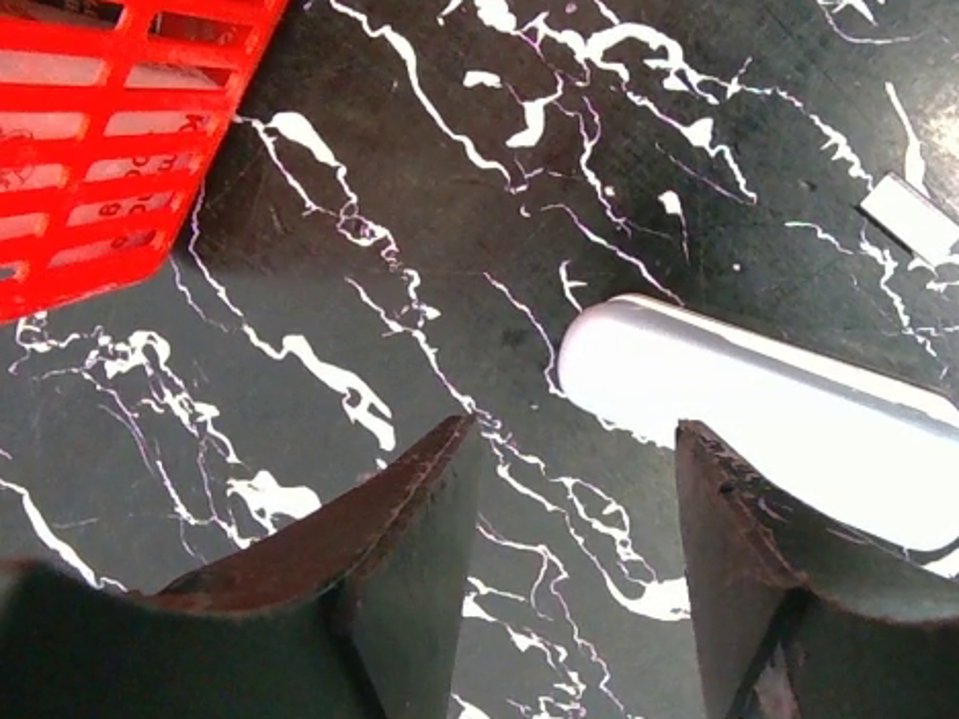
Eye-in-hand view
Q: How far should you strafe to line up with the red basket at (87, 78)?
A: 4.7 inches to the left.
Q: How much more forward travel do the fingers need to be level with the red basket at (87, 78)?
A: 3.4 inches in the pointing direction.
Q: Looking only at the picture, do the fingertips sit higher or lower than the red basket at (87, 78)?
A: The fingertips are lower in the picture.
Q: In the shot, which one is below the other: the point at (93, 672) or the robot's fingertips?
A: In the shot, the point at (93, 672) is below the robot's fingertips.
